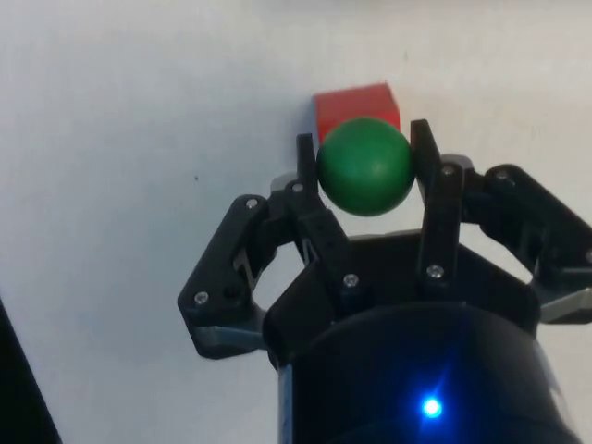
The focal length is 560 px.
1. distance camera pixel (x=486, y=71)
36.9 centimeters
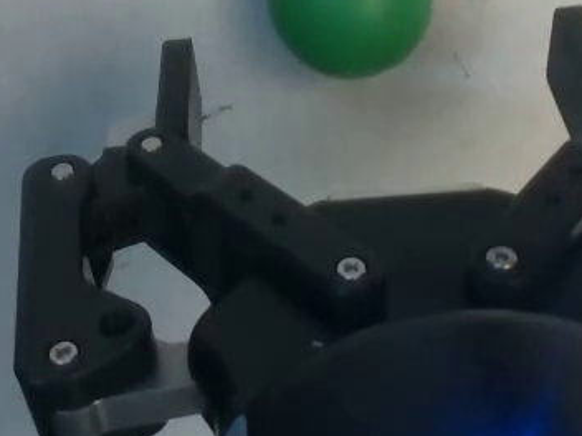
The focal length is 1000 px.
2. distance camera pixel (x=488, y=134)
32.2 centimeters
